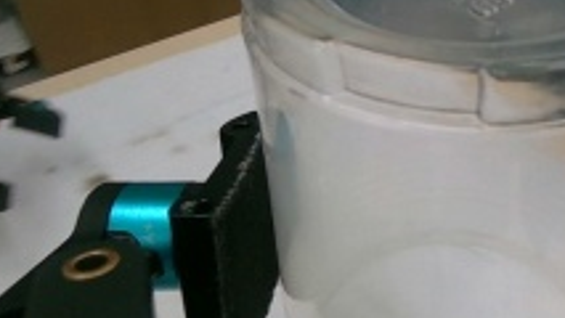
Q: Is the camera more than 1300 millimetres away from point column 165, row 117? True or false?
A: false
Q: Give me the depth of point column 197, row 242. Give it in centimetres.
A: Roughly 7.7 centimetres.
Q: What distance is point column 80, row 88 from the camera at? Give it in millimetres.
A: Point column 80, row 88 sits about 670 millimetres away.
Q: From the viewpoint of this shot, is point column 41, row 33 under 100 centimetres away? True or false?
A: false
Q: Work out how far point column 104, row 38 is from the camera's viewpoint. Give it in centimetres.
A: It's roughly 208.9 centimetres from the lens.
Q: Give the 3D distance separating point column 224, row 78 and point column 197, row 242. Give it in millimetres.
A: 594 millimetres
